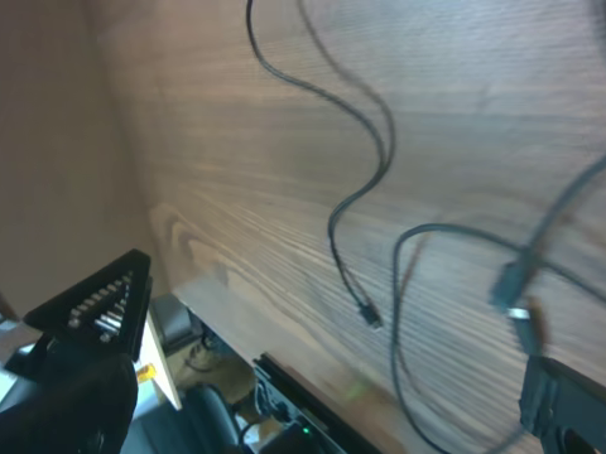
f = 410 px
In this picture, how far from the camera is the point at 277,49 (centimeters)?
about 32.7 centimeters
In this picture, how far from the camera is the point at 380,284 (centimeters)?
about 32.5 centimeters
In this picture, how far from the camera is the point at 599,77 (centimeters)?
about 16.1 centimeters
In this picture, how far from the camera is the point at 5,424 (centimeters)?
about 6.5 centimeters
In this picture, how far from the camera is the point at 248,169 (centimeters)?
about 43.6 centimeters
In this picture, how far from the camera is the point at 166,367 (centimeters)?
about 231.9 centimeters
